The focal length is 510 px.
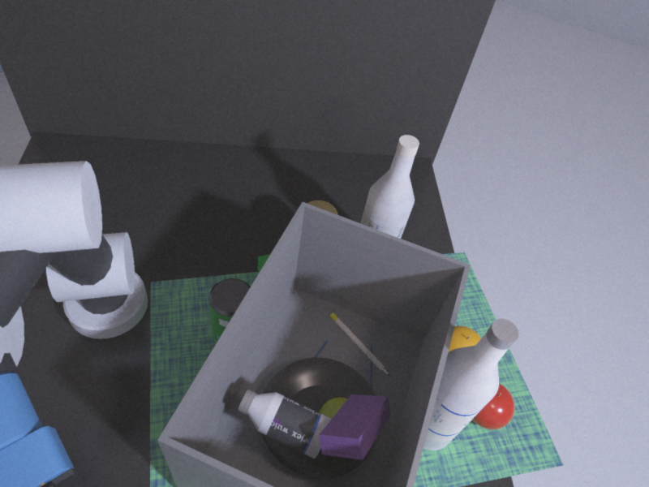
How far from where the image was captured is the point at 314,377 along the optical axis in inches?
31.62

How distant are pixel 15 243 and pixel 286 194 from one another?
0.614 m

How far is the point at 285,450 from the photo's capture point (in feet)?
2.373

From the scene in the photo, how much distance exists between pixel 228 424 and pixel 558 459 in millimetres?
509

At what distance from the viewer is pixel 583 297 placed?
1.877 meters

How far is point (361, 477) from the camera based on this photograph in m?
0.729

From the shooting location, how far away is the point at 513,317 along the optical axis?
1782 millimetres

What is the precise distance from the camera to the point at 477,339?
2.688 ft

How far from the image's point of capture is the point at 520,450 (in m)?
0.785

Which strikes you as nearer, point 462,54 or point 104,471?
point 104,471

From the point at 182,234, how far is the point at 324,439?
51.2 centimetres

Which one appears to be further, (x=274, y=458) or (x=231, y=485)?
(x=274, y=458)

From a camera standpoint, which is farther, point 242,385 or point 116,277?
point 242,385

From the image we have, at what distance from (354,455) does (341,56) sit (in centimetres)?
72.4

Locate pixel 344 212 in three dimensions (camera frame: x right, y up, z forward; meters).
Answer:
(0.041, 0.065, 1.056)

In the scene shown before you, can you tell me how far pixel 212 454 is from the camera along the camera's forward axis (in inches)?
28.50

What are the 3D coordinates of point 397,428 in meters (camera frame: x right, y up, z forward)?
(0.112, -0.284, 0.780)
